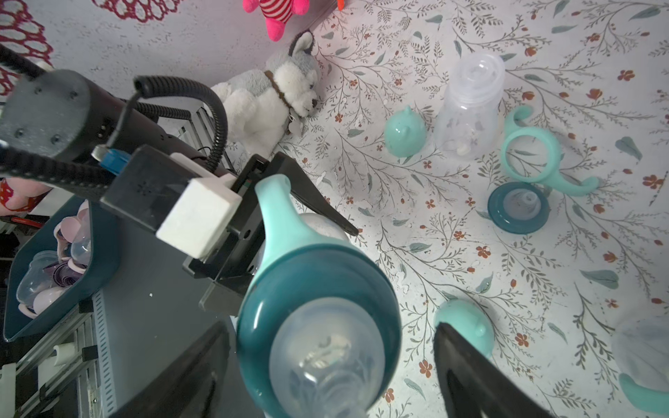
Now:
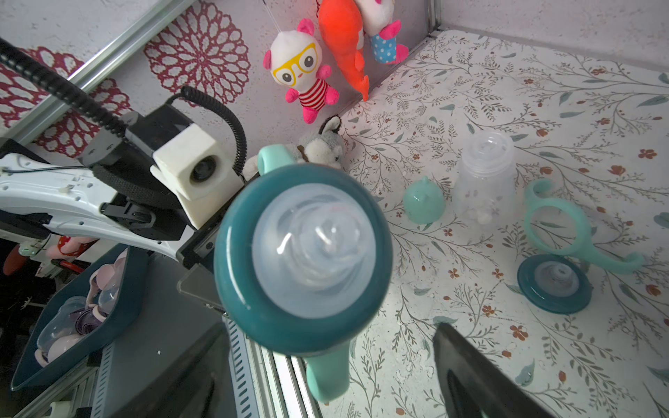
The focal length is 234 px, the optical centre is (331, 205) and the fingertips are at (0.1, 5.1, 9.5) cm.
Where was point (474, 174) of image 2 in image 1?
[461, 104]
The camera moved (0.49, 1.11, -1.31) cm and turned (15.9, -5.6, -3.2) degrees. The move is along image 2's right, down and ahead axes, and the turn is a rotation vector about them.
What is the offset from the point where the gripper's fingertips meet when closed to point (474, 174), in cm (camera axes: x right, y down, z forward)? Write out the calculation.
Match in image 1: (461, 104)
Lens distortion: small, but non-square pixels can throw off triangulation
Estimated depth ≈ 28.2 cm
Right of the camera ≈ 17.3 cm
Down from the camera ≈ -3.4 cm
Offset = (right, down, depth) - fingertips = (17.3, -3.4, 28.2) - (0.1, 5.1, 9.5) = (17.2, -8.5, 18.7) cm
Between the fingers? no
